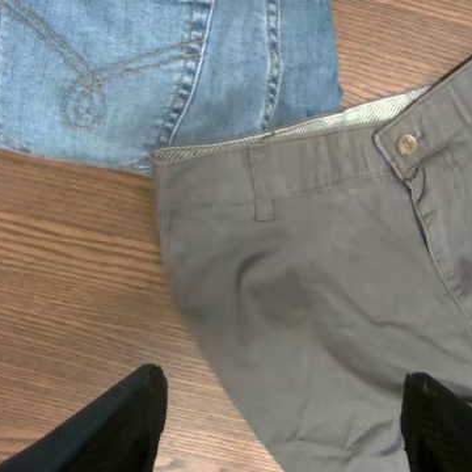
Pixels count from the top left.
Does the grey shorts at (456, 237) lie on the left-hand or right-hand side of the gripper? right
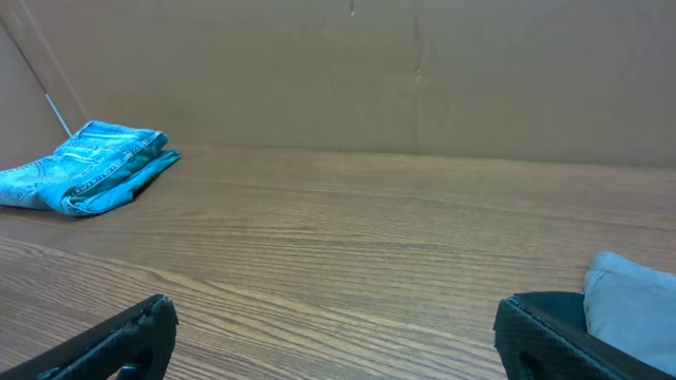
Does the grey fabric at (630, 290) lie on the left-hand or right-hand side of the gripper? right
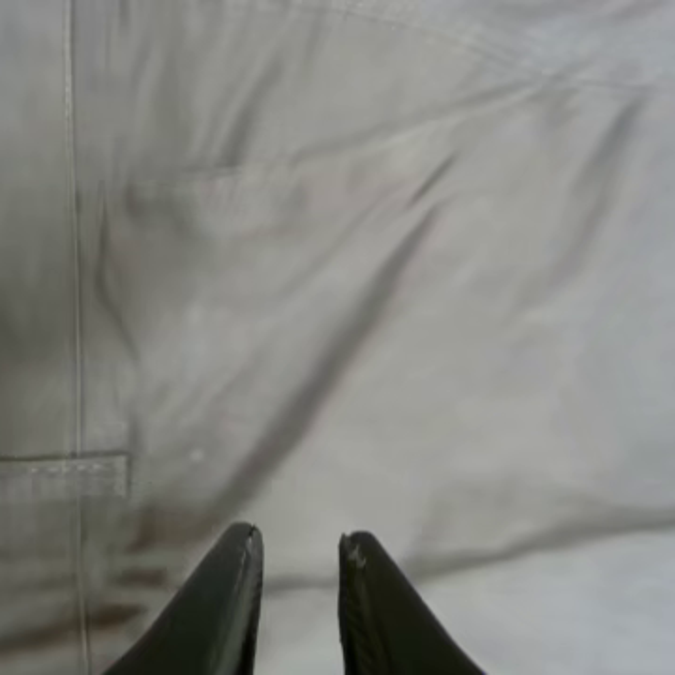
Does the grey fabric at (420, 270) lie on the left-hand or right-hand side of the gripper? right
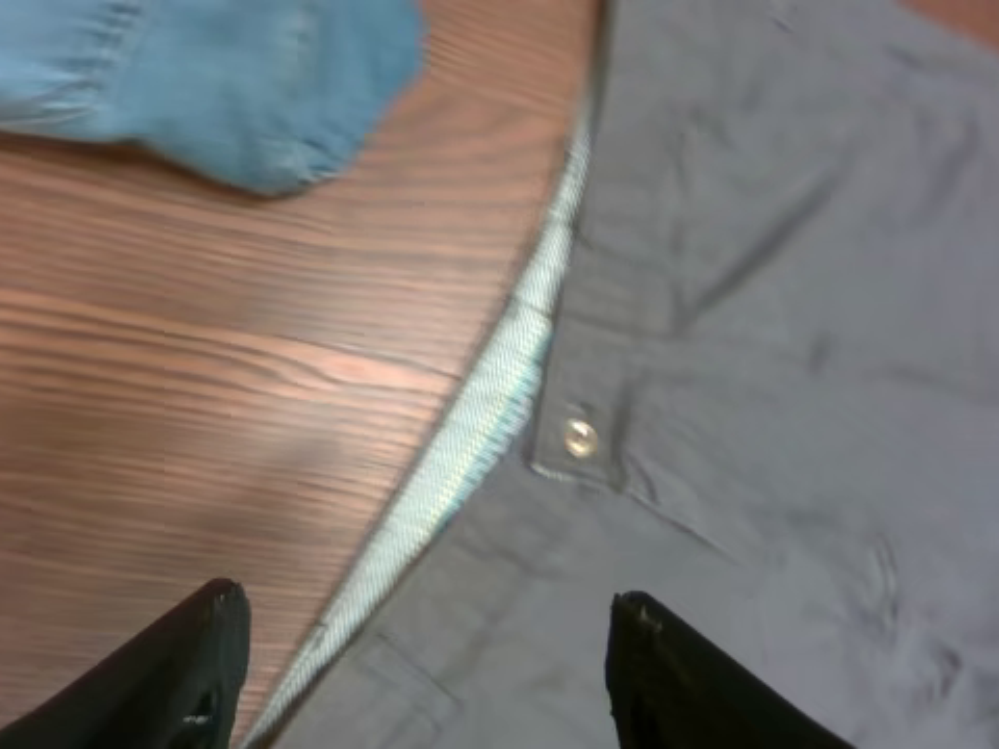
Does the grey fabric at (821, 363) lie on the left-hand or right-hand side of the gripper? right
